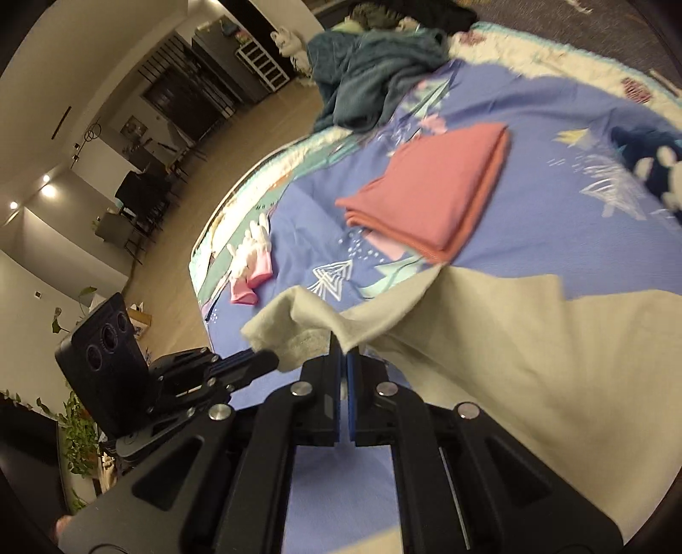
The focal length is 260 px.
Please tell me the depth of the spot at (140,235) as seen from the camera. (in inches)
Maybe 128.8 in.
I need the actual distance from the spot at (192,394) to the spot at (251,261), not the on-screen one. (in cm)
Best guess: 40.6 cm.
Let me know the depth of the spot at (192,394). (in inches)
It's about 5.4 in away.
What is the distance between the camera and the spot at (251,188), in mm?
I'd say 698 mm.
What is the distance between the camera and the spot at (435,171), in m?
The spot at (435,171) sits about 0.352 m away.
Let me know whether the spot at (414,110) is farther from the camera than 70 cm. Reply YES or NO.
NO.
